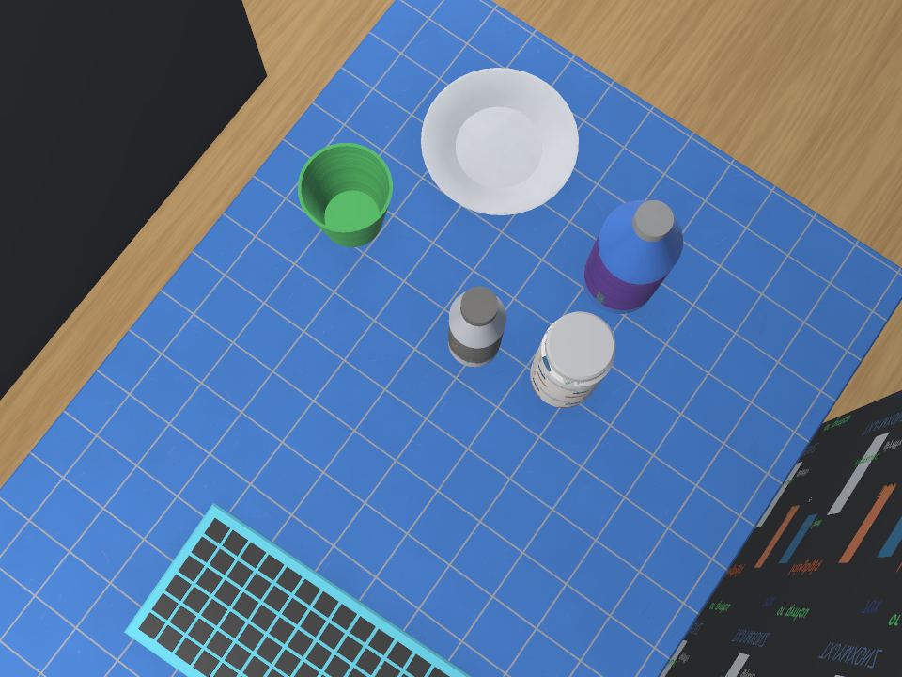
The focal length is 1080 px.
From where this photo was taken, how far away is the bottle at column 475, row 326 in centimetres?
Answer: around 87.6 centimetres
What distance separates the jar at column 572, row 359 from the camera in centimetres?
Answer: around 85.4 centimetres
How far is the bottle at column 475, row 326 away from the jar at column 572, row 359 in centimetres?
Answer: around 8.3 centimetres
